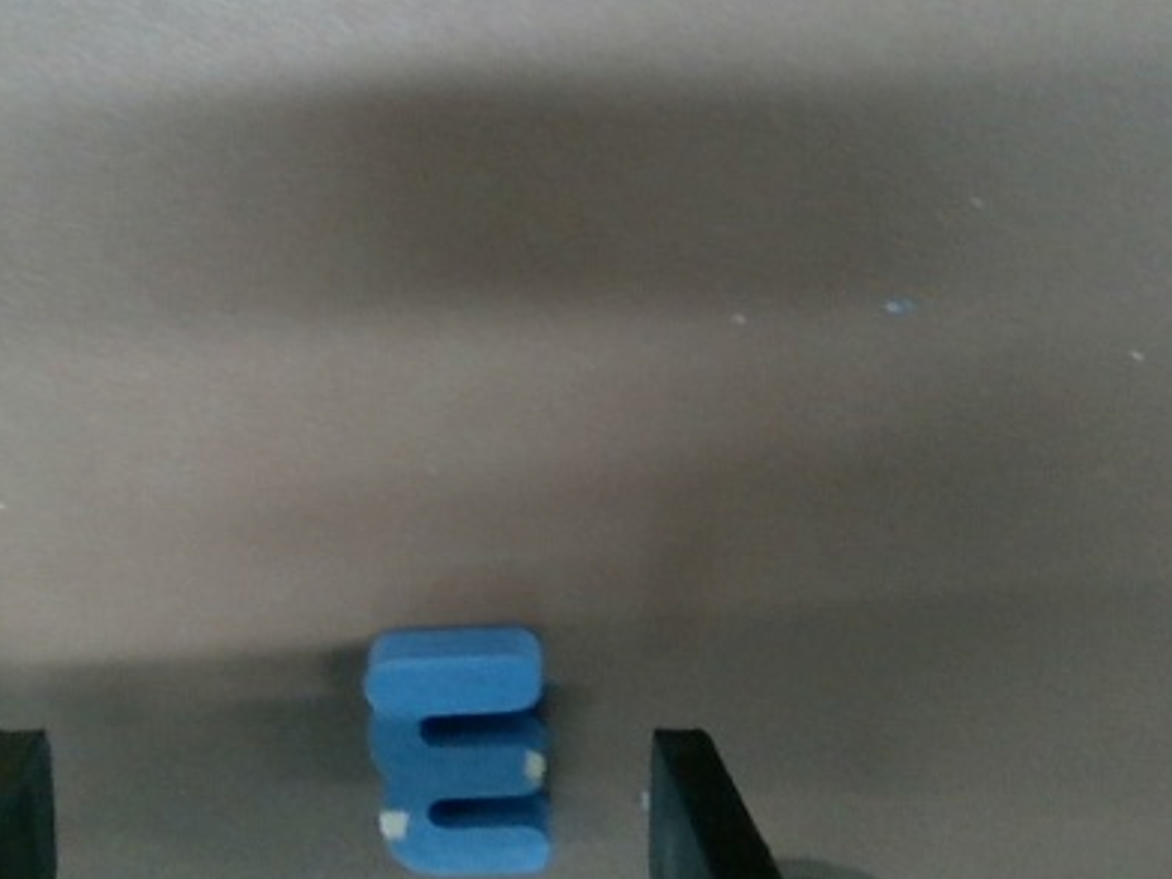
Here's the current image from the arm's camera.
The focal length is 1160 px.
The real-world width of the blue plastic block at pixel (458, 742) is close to 1 inch.
